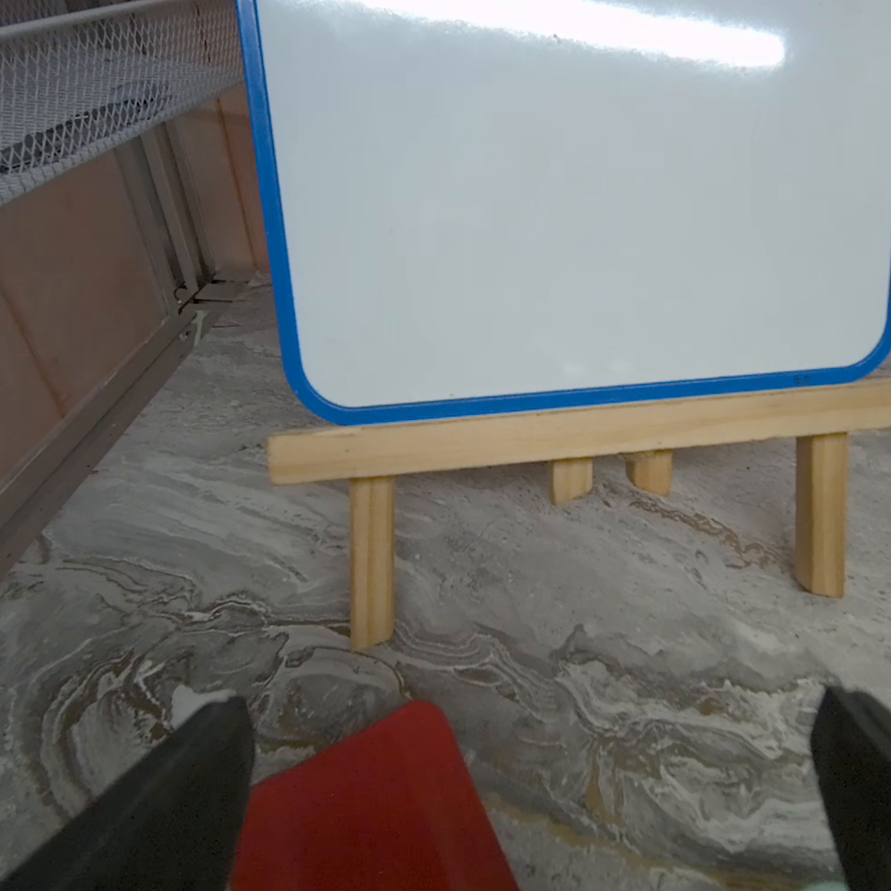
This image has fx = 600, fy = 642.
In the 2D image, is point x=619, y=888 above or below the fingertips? Point x=619, y=888 appears below the fingertips in the 2D image.
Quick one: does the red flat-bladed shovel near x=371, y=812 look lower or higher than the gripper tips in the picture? The red flat-bladed shovel near x=371, y=812 is lower in the picture.
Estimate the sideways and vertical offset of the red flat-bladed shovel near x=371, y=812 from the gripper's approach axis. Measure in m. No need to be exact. Shift 0.05 meters left and 0.10 meters down.
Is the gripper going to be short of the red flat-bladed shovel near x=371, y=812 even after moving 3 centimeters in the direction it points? yes
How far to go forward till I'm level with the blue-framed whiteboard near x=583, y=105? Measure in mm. Close to 119 millimeters.
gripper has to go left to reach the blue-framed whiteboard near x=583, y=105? no
